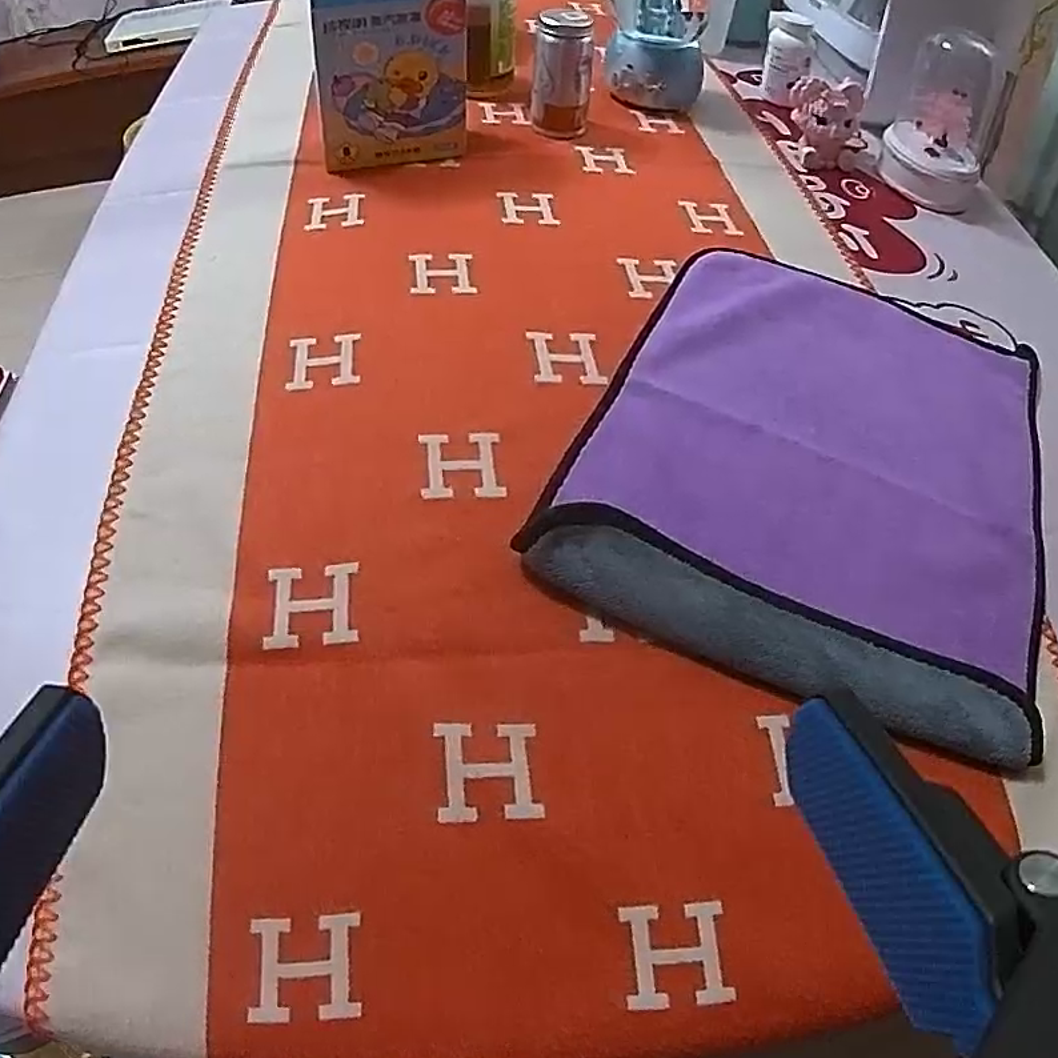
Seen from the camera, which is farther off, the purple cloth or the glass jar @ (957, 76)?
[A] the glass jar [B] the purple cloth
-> A
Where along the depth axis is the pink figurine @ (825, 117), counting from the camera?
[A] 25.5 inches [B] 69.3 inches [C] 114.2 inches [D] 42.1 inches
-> A
